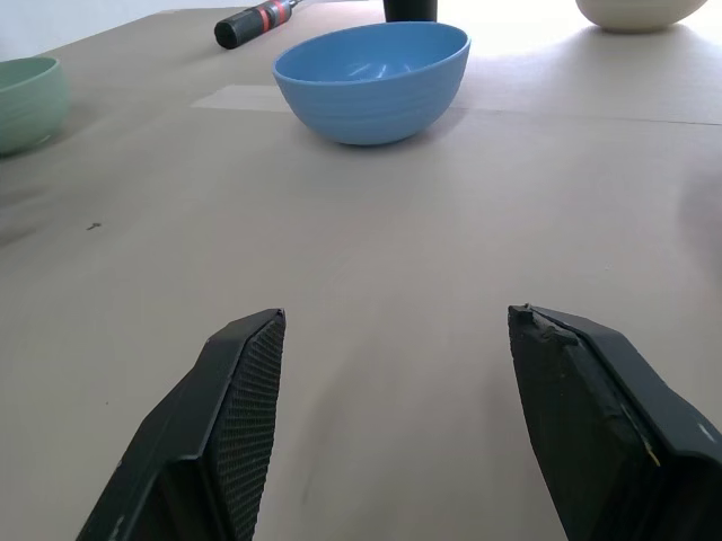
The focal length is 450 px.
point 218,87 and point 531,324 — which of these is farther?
point 218,87

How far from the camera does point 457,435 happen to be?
0.410ft

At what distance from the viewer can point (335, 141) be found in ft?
0.967

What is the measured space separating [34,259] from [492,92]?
0.328m

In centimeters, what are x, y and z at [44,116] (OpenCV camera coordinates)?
(-26.5, -13.1, 37.4)

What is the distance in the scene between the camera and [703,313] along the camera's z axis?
163 millimetres

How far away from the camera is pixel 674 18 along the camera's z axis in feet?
1.285

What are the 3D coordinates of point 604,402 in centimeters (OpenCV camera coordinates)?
(3.6, 1.9, 6.3)

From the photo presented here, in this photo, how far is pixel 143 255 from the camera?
23.7 cm

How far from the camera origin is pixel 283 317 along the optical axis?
0.102m

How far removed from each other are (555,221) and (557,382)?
0.158 m

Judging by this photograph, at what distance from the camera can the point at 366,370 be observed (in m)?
0.158

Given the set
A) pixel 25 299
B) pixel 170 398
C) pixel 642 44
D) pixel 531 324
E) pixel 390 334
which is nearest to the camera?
pixel 170 398

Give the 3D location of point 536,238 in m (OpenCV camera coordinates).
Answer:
(0.084, -0.015, 0.207)

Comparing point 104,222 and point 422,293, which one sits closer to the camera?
point 422,293

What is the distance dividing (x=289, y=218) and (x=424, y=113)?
10.8 cm

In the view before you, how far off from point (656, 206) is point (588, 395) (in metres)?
0.192

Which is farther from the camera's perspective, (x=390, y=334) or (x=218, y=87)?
(x=218, y=87)

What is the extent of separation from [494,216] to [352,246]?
0.073 meters

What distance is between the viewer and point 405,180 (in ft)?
0.845

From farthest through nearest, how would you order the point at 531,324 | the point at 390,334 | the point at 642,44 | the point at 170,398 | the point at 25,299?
the point at 642,44 > the point at 25,299 > the point at 390,334 > the point at 531,324 > the point at 170,398

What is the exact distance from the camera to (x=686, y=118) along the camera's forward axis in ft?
0.897

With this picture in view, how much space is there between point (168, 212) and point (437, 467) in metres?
0.218
